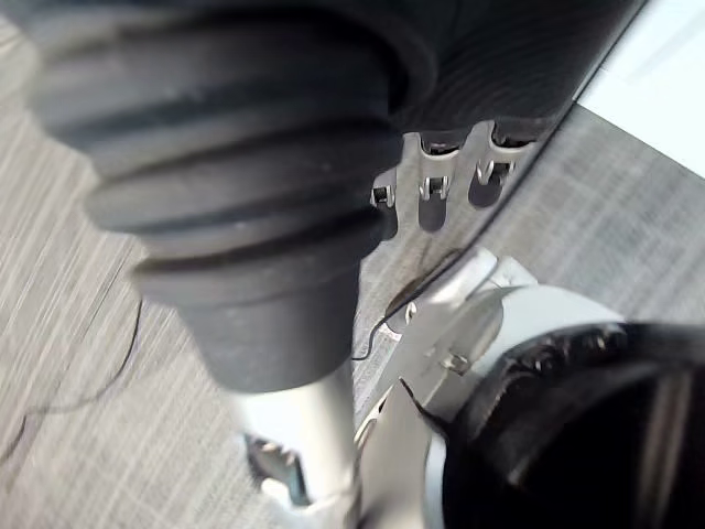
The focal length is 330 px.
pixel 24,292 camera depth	29.0 in
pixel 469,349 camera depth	5.7 in
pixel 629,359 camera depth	4.3 in
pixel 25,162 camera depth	28.1 in
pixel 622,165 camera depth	22.3 in
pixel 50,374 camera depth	29.4 in
